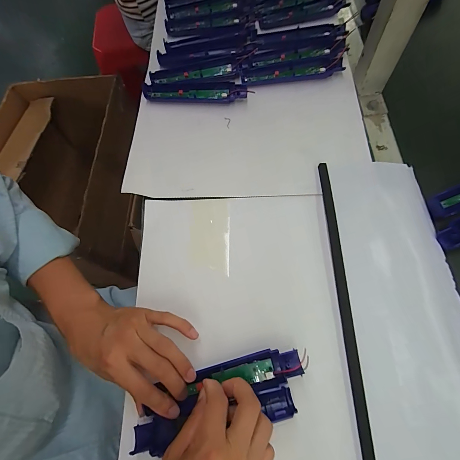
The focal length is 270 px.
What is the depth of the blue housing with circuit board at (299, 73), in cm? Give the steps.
Edges: (241, 81), (343, 66)
Actual size ≈ 17.7 cm
Size in the image = √((343 − 241)² + (81 − 66)²) = 103 px
Depth = focal length × actual size ÷ size in the image = 270 × 17.7 ÷ 103 = 46.4 cm
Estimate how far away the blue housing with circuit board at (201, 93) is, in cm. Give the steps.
Edges: (142, 92), (248, 92)
Actual size ≈ 18.0 cm
Size in the image = 248 − 142 = 106 px
Depth = focal length × actual size ÷ size in the image = 270 × 18.0 ÷ 106 = 45.8 cm
